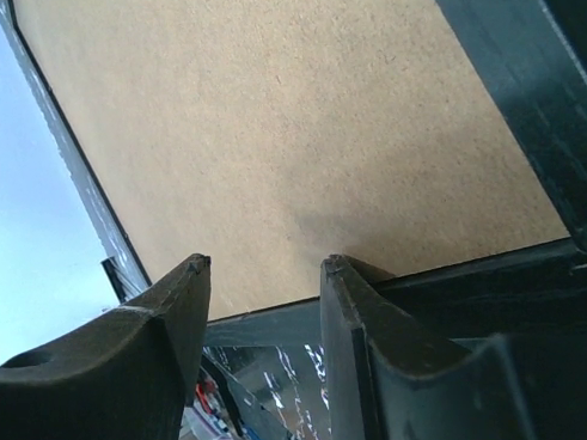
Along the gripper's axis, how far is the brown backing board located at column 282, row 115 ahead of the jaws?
I'd say 3.2 cm.
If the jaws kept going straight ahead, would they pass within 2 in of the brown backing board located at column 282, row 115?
Yes.
